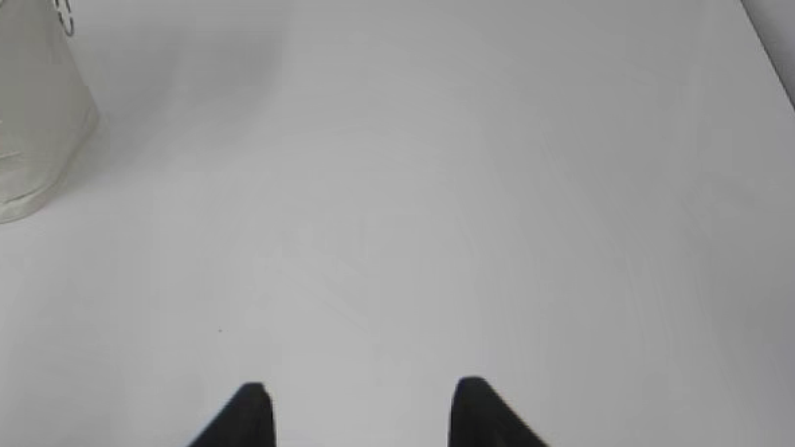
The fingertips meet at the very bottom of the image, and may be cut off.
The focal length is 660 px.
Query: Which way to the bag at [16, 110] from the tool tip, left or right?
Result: Left, no doubt.
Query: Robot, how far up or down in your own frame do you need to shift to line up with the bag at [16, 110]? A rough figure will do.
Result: Moving 2 centimeters up aligns it.
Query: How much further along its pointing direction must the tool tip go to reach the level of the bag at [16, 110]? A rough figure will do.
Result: 27 centimeters more.
